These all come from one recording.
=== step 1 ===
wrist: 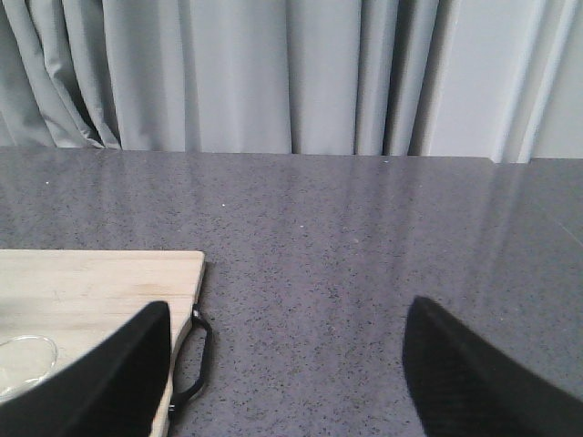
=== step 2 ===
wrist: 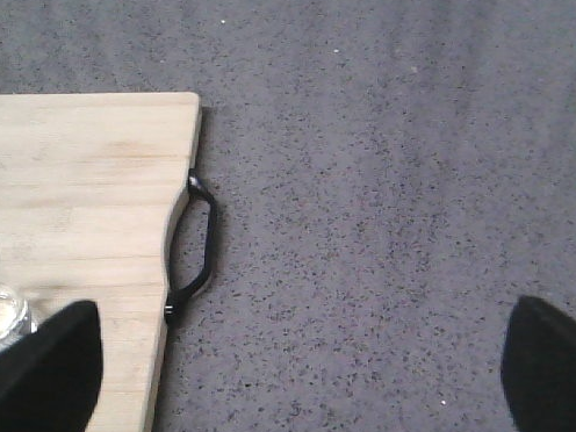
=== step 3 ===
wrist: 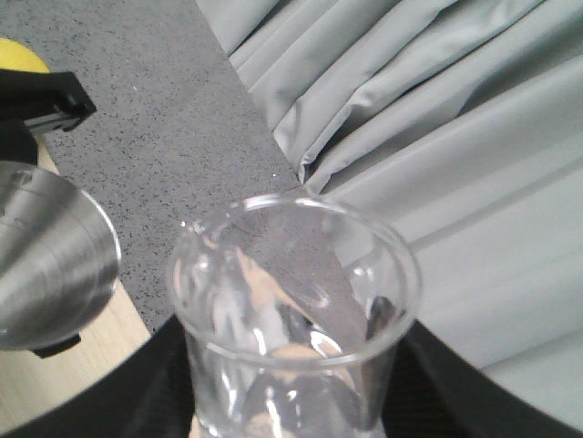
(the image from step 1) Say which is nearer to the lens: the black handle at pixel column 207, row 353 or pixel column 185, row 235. I'd say the black handle at pixel column 207, row 353.
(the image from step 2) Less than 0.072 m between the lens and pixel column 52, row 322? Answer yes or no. No
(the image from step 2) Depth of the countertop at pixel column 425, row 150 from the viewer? 0.414 m or so.
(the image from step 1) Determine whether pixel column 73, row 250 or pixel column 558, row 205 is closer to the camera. Looks like pixel column 73, row 250.
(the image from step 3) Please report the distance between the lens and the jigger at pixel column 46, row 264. It's 0.120 m away.
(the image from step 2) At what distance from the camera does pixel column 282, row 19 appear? Maybe 0.545 m.
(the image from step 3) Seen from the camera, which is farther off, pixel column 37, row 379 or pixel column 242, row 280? pixel column 37, row 379
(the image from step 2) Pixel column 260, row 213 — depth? I'd estimate 0.377 m.
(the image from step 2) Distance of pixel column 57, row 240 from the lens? 0.346 m.
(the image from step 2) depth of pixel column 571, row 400 Estimated at 0.084 m.
